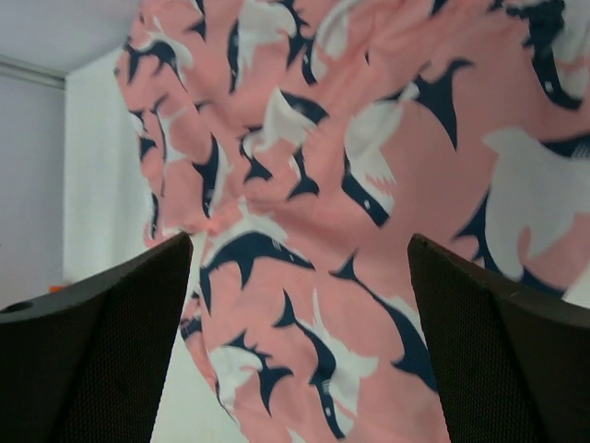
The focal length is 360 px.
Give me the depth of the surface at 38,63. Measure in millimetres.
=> 615 millimetres or so.
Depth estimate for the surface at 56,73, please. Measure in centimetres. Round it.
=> Around 66 centimetres.
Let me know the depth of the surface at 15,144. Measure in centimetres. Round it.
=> Roughly 71 centimetres.
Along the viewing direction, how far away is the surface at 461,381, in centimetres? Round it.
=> Looks like 10 centimetres.
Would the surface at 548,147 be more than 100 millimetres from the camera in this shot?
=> yes
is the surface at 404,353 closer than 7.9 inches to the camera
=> no
